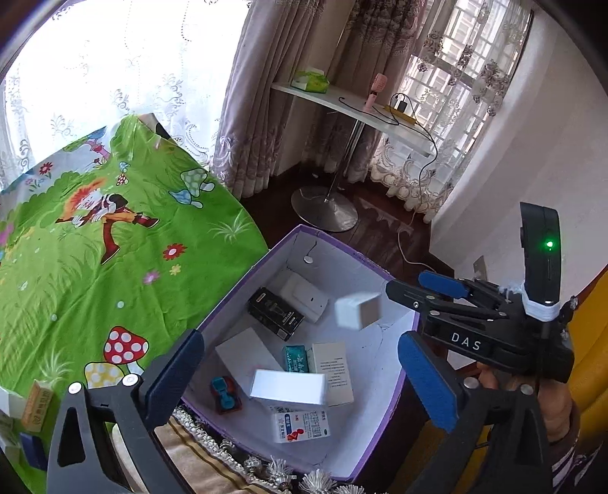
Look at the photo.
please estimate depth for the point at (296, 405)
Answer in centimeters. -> Approximately 25.0 cm
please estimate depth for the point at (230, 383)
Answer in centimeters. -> Approximately 27.7 cm
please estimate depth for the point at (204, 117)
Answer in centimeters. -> Approximately 82.8 cm
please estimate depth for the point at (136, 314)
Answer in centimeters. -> Approximately 23.0 cm
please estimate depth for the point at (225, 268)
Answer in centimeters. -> Approximately 30.3 cm
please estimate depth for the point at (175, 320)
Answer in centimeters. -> Approximately 24.2 cm
